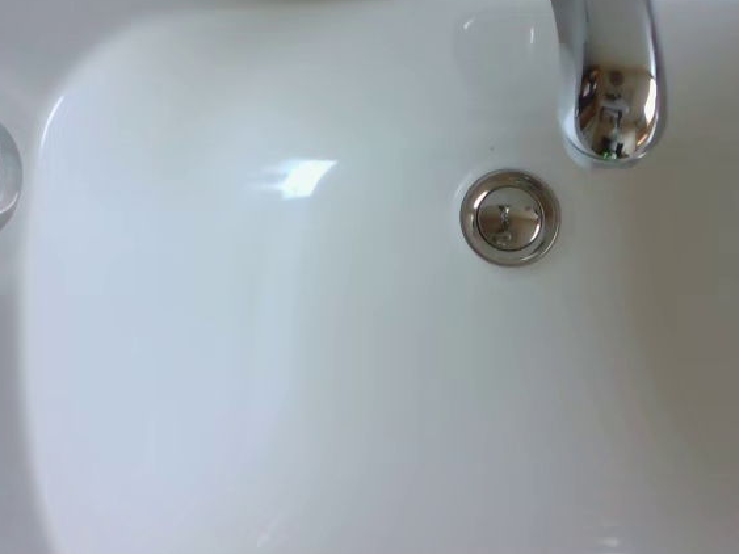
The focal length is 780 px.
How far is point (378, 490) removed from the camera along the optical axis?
1.099ft

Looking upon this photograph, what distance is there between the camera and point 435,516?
1.092ft

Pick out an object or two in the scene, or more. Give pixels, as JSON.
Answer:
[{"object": "spout", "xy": [607, 72]}]

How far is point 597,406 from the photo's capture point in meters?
0.336

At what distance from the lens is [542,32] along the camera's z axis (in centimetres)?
32.8

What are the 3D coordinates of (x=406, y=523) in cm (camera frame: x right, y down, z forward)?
(1.6, 10.4, 33.3)

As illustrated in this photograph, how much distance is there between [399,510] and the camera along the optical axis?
33.4 centimetres

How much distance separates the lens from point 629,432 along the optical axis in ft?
1.097

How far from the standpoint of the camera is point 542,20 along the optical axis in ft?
1.070

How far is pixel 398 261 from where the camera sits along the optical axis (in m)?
0.345
